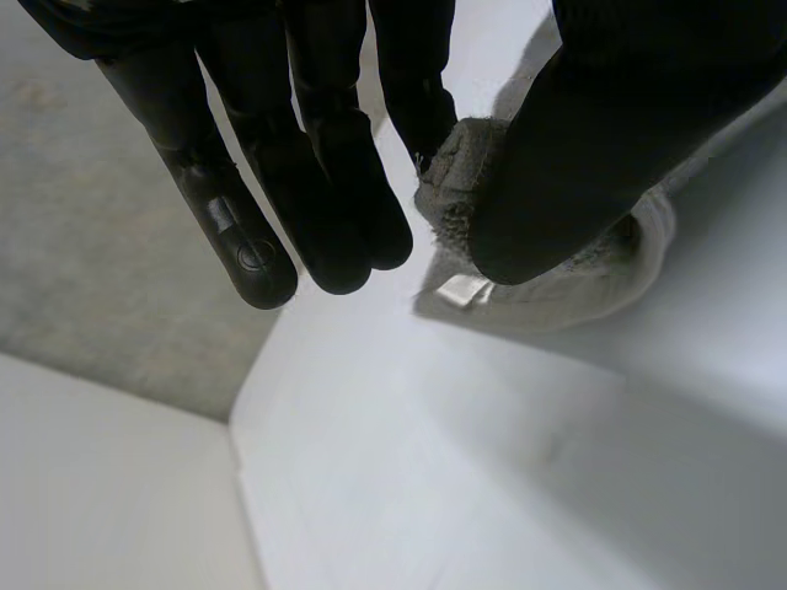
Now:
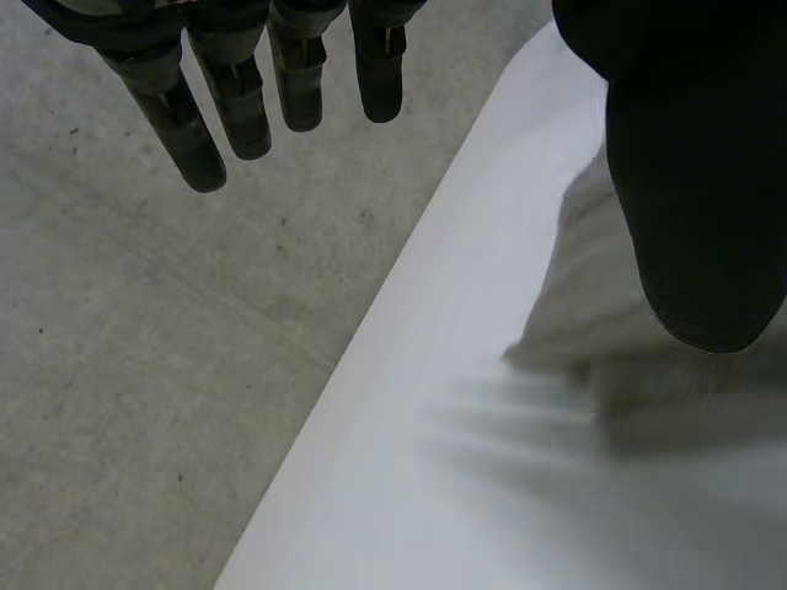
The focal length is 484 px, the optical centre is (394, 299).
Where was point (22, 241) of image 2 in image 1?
out of view
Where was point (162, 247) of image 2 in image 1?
out of view
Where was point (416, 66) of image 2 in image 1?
out of view
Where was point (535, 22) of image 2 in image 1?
out of view
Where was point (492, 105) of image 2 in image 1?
out of view
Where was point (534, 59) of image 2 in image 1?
out of view
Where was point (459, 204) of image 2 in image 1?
out of view
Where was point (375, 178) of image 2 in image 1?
out of view
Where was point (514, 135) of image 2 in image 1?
out of view
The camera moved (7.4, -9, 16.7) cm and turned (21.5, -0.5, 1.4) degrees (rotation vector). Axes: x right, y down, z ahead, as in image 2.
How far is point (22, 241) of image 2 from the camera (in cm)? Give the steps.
In image 1: out of view, so can't triangulate
Depth by eye ≈ 53.4 cm
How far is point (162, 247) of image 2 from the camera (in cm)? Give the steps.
In image 1: out of view, so can't triangulate
Depth by eye ≈ 59.5 cm
